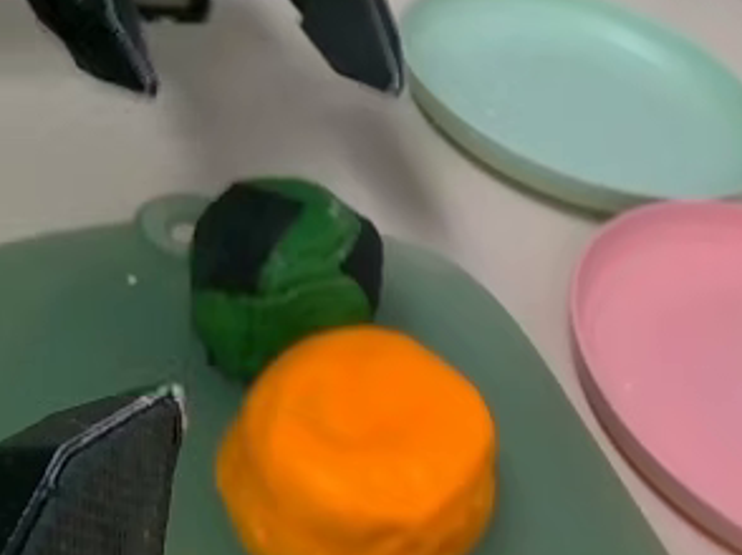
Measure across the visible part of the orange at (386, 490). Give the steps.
Physical size ≈ 6.7 cm
Endpoints: (250, 396), (471, 550)
Size in the image = √((471 - 250)² + (550 - 396)²) = 269 px
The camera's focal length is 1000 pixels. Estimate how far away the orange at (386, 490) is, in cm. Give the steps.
Depth = focal length · physical size / size in the image = 1000 · 6.7 / 269 = 24.9 cm
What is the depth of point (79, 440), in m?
0.079
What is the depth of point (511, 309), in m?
0.376
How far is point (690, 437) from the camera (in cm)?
35.0
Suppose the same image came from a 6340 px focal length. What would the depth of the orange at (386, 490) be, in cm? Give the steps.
Depth = focal length · physical size / size in the image = 6340 · 6.7 / 269 = 157.9 cm
